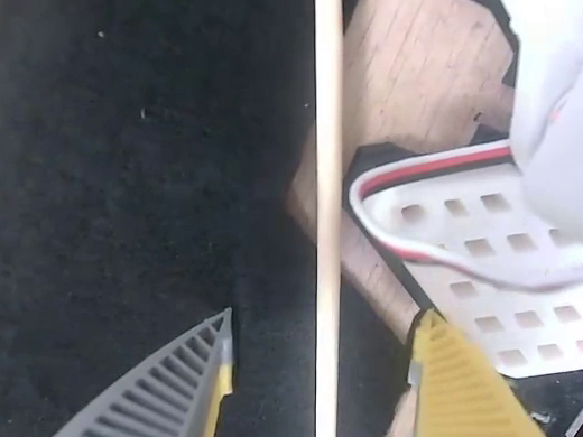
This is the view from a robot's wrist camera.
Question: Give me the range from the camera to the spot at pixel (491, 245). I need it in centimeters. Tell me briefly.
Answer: The spot at pixel (491, 245) sits about 10.8 centimeters away.

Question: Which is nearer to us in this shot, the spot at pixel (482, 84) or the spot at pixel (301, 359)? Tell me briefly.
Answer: The spot at pixel (482, 84) is the nearer one.

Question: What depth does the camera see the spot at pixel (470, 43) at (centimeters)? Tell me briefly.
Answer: Roughly 10.8 centimeters.

